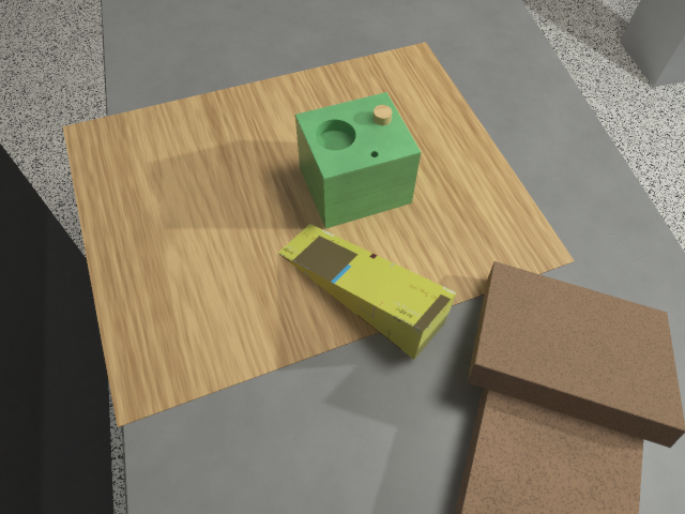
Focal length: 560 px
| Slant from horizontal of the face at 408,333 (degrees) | 90° |
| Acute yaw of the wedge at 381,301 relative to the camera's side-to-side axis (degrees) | 41° |
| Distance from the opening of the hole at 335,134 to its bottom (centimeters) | 1.4 centimetres |
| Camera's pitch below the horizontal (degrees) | 59° |
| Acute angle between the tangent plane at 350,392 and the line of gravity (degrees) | 90° |
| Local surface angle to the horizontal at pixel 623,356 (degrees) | 18° |
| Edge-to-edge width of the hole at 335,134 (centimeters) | 3.7 centimetres |
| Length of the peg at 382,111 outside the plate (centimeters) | 0.9 centimetres |
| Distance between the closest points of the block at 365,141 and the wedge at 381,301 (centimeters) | 0.5 centimetres |
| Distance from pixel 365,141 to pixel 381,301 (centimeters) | 14.4 centimetres |
